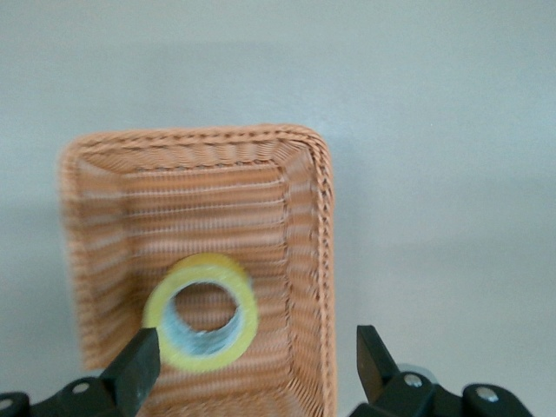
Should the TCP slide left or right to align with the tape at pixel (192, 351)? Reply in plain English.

In this image, the tape at pixel (192, 351) sits on the gripper's left.

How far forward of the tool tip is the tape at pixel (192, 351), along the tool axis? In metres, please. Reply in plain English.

Ignoring sideways offset, the tape at pixel (192, 351) is ahead of the fingertips along the gripper's axis by 0.169 m.

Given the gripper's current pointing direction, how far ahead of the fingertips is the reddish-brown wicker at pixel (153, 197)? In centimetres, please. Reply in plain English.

Depth-wise, along the approach, the reddish-brown wicker at pixel (153, 197) lies in front of the fingers by 20.0 cm.

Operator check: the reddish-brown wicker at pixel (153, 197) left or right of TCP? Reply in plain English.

From the hand's current position, the reddish-brown wicker at pixel (153, 197) is to the left.

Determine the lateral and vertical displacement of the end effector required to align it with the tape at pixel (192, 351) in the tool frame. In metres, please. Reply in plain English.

In the gripper frame, pointing the fingers straight at the tape at pixel (192, 351) calls for a shift of 0.078 m to the left and 0.106 m down.

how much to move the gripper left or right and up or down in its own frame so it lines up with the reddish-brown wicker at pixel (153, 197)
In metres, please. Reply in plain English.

In the gripper's own frame, pointing the fingers straight at the reddish-brown wicker at pixel (153, 197) calls for a shift of 0.121 m to the left and 0.050 m up.

